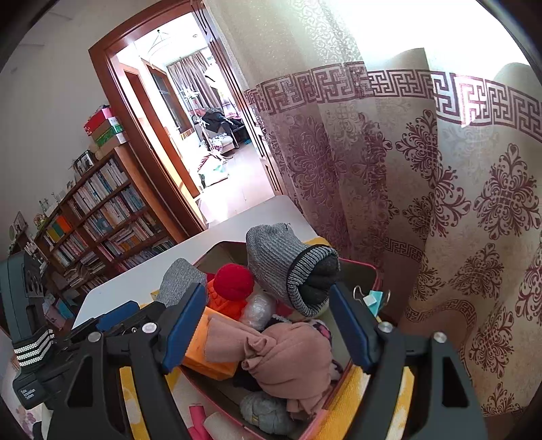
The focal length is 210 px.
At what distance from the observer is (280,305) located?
0.660ft

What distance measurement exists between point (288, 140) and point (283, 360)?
0.267m

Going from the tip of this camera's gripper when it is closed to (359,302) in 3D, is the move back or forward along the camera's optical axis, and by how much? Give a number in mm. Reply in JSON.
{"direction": "back", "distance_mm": 41}

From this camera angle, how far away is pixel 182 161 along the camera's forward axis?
246.3cm

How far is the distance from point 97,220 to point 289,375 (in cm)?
192.2

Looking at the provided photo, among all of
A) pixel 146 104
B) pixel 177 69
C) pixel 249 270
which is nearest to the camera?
pixel 249 270

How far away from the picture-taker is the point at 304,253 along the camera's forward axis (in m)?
0.161

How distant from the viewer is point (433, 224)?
0.202m

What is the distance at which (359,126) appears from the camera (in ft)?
0.719

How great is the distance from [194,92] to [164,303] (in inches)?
169.73

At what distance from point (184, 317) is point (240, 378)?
0.116 metres

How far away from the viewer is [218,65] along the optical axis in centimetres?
106.9

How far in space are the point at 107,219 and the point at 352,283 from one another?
1835mm

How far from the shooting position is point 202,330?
0.167 metres

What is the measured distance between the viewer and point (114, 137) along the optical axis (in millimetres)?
1044

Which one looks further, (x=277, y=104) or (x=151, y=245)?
(x=151, y=245)

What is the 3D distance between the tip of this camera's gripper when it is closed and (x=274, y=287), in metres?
0.053

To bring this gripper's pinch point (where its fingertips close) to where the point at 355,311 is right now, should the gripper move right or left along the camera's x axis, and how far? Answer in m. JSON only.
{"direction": "right", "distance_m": 0.039}

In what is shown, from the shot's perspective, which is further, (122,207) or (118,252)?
(118,252)

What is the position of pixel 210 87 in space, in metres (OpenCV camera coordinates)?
(-1.159, -2.910, 3.332)

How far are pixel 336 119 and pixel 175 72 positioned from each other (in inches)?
201.57

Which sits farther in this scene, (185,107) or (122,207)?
(185,107)

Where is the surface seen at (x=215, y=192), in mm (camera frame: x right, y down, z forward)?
(-723, -531, 2775)

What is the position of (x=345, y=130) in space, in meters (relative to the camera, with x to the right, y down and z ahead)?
(0.101, -0.130, 0.232)

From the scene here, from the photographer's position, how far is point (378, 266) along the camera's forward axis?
0.366 meters

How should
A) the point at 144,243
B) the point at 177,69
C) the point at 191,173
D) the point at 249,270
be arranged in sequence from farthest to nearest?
the point at 177,69
the point at 191,173
the point at 144,243
the point at 249,270

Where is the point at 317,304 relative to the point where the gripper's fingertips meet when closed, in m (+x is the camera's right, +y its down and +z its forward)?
(0.042, 0.026, 0.037)
